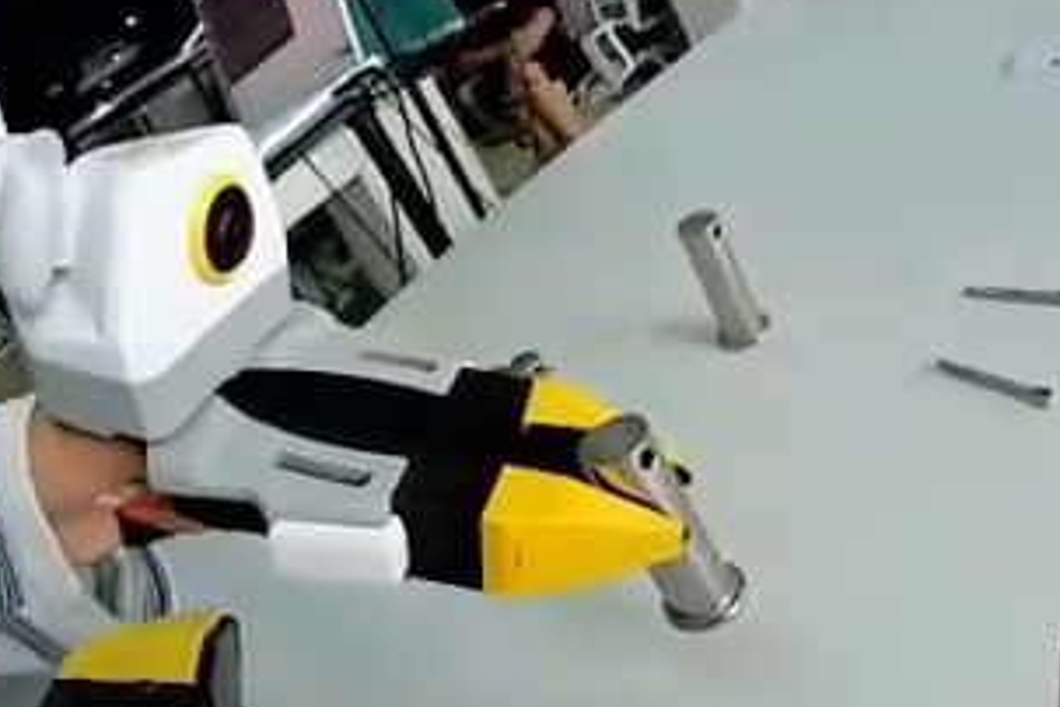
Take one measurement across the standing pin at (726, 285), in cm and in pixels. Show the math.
Real size ~ 6.7 cm
Endpoints: (697, 210), (749, 344)
Size in pixels = sqrt((749 - 697)**2 + (344 - 210)**2) = 144 px
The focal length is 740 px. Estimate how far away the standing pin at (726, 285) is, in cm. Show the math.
Depth = focal length * real size / size in pixels = 740 * 6.7 / 144 = 34.4 cm
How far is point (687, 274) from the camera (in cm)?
42.7
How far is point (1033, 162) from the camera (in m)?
0.359
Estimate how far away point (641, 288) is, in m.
0.435
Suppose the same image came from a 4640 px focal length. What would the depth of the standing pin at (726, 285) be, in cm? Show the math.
Depth = focal length * real size / size in pixels = 4640 * 6.7 / 144 = 215.9 cm
